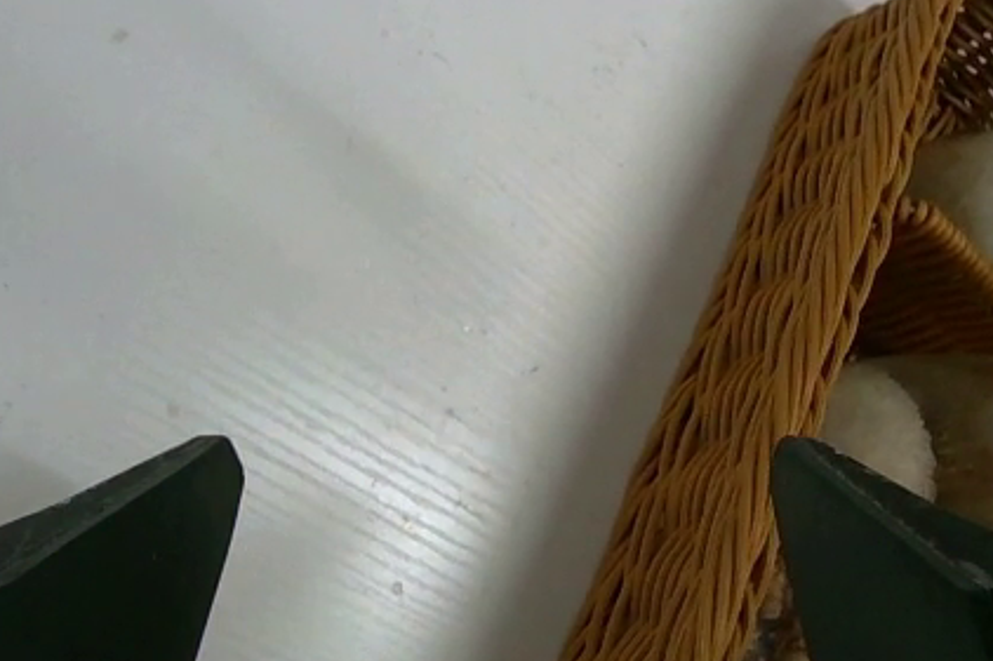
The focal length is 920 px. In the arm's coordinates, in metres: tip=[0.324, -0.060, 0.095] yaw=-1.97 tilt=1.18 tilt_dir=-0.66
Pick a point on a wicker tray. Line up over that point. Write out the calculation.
Wicker tray: pixel (984, 38)
Going straight down, the gripper lands at: (327, 491)
Offset right in the picture ≈ 0.216 m
Offset up in the picture ≈ 0.165 m
Picture right, in the arm's axes = (cos(yaw), sin(yaw)) = (cos(-1.97), sin(-1.97)) = (-0.389, -0.921)
Picture up, in the arm's axes = (-sin(yaw), cos(yaw)) = (0.921, -0.389)
Move = offset right × picture right + offset up × picture up = 0.216 × (-0.389, -0.921) + 0.165 × (0.921, -0.389) = (0.068, -0.263) m
Goal = tip + move = (0.324, -0.060) + (0.068, -0.263) = (0.392, -0.323) m
Length of the move = √(0.068² + (-0.263)²) = 0.272 m
Lined up before moving (within 0.02 m)? 0.272 ≥ 0.02, so no
